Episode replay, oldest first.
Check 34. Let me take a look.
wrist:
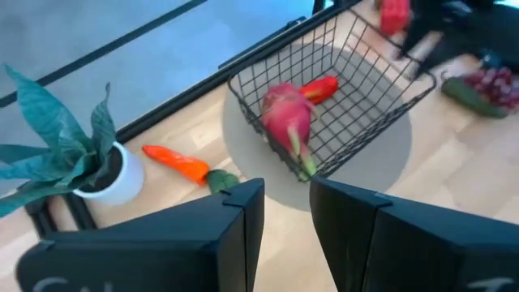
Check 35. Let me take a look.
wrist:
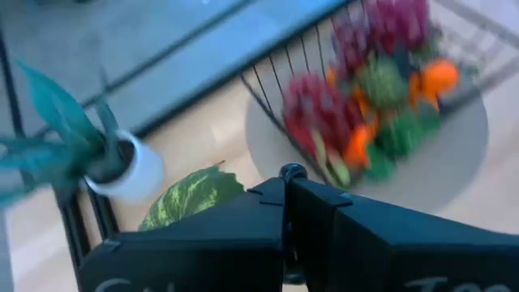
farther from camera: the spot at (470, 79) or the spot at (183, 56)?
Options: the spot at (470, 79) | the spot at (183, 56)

the spot at (183, 56)

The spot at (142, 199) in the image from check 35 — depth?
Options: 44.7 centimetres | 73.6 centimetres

44.7 centimetres

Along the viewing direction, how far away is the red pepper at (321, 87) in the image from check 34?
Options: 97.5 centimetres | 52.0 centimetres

52.0 centimetres

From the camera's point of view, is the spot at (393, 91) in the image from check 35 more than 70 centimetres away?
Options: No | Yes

No

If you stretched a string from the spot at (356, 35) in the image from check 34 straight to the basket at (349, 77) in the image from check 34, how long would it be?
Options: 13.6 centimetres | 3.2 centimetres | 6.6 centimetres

13.6 centimetres

